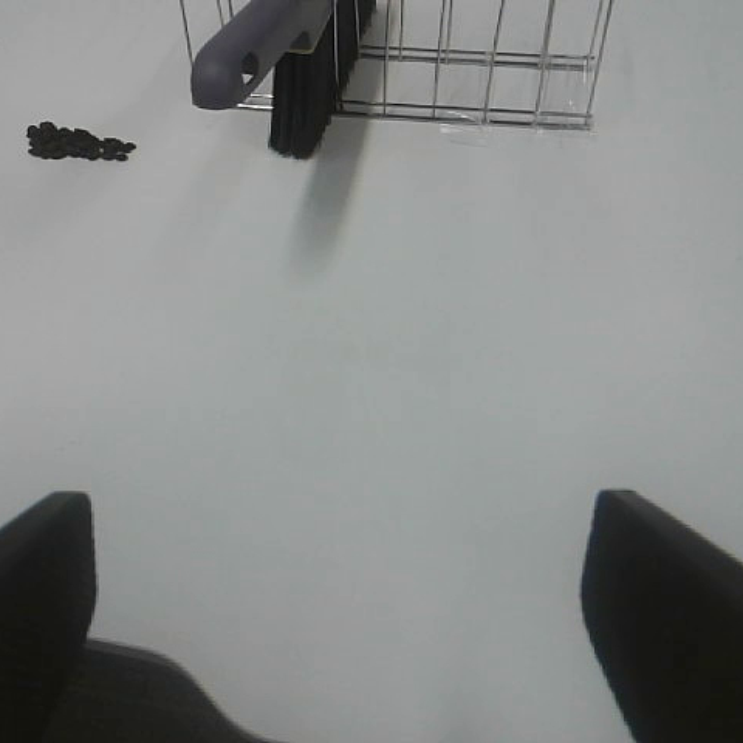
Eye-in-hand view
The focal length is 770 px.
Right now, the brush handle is 0.319 metres from the gripper tips.
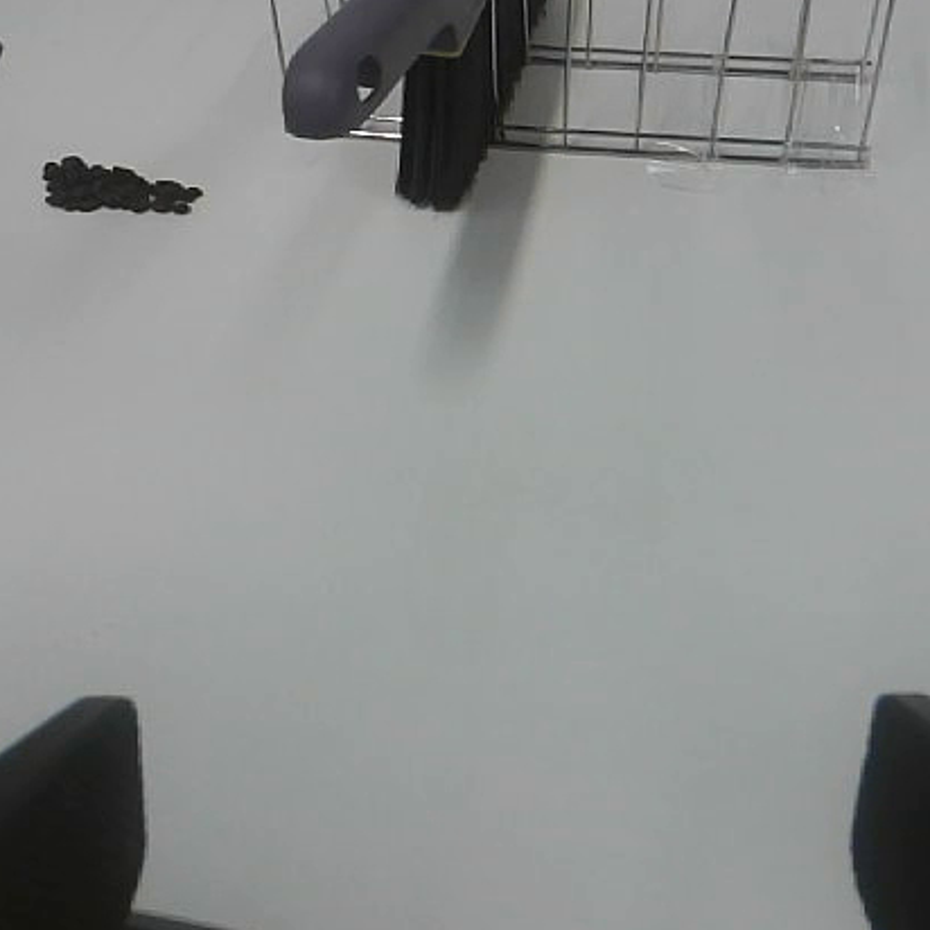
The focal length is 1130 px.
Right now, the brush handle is 0.319 metres from the gripper tips.
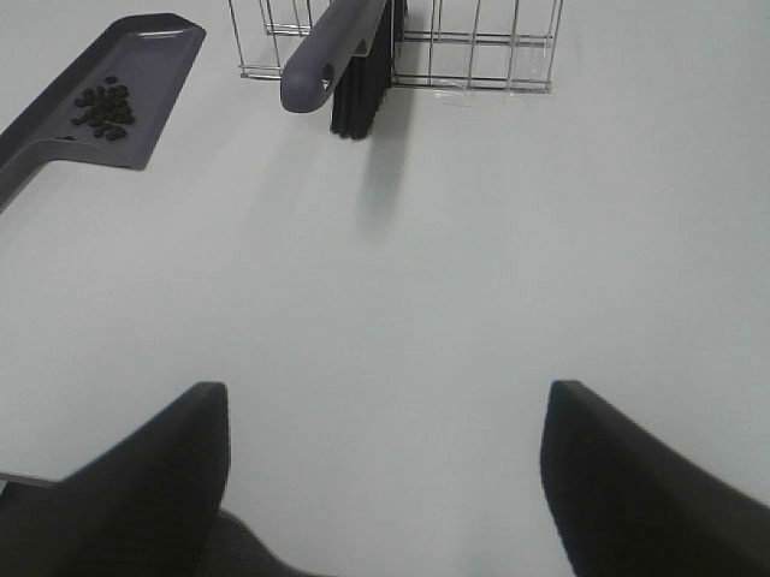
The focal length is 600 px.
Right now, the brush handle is 0.330 metres from the gripper tips.
